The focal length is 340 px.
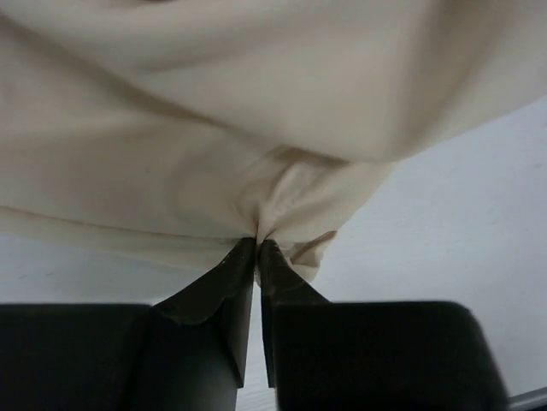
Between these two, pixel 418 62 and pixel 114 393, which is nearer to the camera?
pixel 114 393

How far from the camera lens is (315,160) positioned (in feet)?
0.504

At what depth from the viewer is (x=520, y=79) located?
0.526 feet

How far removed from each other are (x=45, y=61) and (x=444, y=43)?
6.34 inches

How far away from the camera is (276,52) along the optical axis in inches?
5.27

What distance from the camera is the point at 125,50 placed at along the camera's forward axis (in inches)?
4.65

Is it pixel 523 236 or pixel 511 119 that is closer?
pixel 511 119

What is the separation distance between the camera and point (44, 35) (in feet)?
0.371

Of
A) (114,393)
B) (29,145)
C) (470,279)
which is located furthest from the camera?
(470,279)

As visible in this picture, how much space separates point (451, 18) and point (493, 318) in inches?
7.46

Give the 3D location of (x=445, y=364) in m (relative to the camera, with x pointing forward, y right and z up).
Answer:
(0.031, 0.016, -0.014)

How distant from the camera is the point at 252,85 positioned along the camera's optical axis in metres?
0.134

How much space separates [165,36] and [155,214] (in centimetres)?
7.0

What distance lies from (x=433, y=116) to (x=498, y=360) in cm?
19.3

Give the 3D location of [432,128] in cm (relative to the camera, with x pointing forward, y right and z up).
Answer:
(16.1, 7.6, 3.9)

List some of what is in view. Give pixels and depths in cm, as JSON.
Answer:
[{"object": "cloth", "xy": [214, 128], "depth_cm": 13.9}]

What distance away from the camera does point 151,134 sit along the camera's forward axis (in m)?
0.135

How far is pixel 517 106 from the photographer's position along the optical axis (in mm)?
174
